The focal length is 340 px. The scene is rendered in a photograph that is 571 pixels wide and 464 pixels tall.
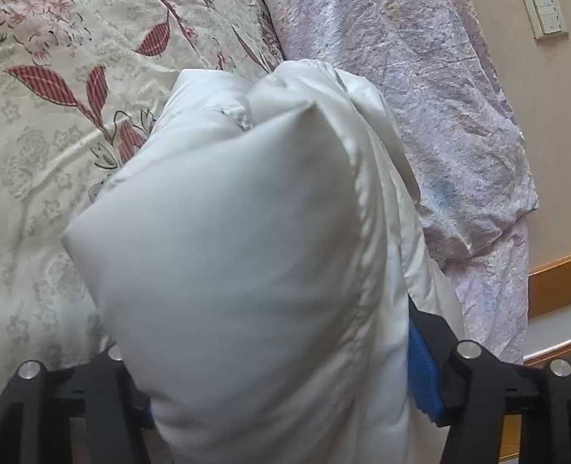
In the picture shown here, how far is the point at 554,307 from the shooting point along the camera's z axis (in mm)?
668

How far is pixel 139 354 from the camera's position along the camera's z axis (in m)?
0.068

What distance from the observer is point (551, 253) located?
615 millimetres

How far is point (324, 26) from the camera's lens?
0.330 meters

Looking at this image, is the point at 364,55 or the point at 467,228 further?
the point at 467,228

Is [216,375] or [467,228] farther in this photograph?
[467,228]

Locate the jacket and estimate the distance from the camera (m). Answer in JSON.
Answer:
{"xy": [254, 272], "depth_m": 0.071}

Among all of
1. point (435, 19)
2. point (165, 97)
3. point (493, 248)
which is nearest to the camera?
point (165, 97)

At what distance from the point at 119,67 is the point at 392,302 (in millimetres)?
153

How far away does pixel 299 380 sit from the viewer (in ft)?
0.250

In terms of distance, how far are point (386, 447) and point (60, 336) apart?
110 millimetres

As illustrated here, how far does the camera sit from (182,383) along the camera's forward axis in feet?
0.219

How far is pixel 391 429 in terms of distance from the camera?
89 mm

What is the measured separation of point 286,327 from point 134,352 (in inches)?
1.40

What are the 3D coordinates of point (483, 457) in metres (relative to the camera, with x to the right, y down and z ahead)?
(0.038, 0.046, 0.046)

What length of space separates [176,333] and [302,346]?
0.029m

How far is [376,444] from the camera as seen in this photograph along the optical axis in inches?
3.51

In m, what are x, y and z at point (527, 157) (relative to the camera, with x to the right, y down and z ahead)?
(0.484, -0.139, 0.530)
